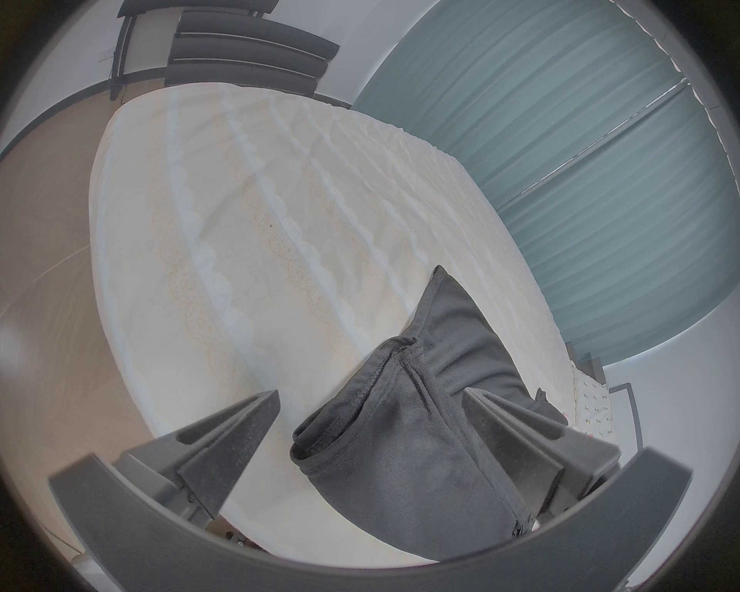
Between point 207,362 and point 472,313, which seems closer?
point 207,362

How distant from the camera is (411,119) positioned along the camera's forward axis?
4.547 feet

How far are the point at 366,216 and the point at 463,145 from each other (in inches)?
64.17

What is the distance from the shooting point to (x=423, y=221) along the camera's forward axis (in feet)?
1.042

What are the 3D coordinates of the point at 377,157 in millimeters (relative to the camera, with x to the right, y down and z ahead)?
(17, -272, 345)

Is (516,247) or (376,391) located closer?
(376,391)

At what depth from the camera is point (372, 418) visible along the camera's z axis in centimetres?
13.2

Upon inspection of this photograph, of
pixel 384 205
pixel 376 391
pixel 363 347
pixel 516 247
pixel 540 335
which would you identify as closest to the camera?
pixel 376 391

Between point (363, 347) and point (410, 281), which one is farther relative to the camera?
point (410, 281)

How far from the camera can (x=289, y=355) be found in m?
0.126

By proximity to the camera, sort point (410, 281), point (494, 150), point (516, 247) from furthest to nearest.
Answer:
1. point (494, 150)
2. point (516, 247)
3. point (410, 281)

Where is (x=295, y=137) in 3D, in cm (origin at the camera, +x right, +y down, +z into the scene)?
(-10.3, -22.0, 22.4)

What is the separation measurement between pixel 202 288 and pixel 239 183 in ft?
0.346

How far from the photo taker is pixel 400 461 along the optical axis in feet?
0.420

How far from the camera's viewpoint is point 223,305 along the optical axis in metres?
0.111

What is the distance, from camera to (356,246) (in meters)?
0.204

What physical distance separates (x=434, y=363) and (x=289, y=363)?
0.456 feet

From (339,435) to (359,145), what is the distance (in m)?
0.438

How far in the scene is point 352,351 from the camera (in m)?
0.156

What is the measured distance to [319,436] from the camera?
10.9 cm

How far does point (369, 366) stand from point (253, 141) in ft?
0.881

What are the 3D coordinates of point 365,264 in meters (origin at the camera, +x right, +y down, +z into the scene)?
(-0.003, -0.031, 0.202)

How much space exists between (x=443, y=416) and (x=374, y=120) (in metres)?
0.666
